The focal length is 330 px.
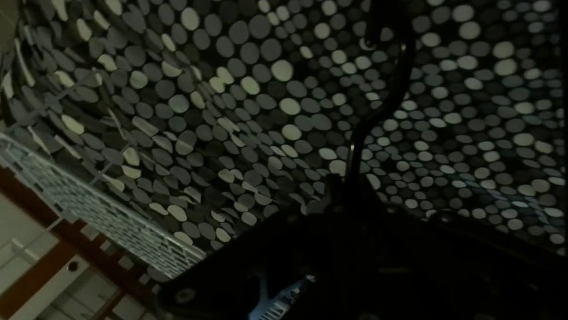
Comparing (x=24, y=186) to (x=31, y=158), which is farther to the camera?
(x=24, y=186)

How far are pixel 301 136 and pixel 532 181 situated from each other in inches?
8.78

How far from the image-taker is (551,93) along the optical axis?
234 mm

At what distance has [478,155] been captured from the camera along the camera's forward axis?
0.978ft

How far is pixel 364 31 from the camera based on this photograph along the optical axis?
0.885 ft

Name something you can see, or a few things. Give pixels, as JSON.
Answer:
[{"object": "hanger", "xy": [356, 151]}]

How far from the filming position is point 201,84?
40.5 cm

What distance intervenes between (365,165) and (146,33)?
12.34 inches

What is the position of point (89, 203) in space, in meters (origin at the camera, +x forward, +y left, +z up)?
(0.514, 0.311, -0.067)

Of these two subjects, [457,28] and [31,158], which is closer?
[457,28]

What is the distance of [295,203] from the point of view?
501 mm

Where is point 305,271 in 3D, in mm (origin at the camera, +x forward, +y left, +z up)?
(124, -7, -42)

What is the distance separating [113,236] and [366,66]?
1.773 feet

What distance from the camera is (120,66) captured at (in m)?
0.482

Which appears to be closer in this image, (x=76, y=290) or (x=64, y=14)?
(x=64, y=14)

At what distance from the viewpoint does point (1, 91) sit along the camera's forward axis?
2.804 feet

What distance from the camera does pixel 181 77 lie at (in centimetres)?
47.1

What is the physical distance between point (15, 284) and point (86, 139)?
29.79 inches
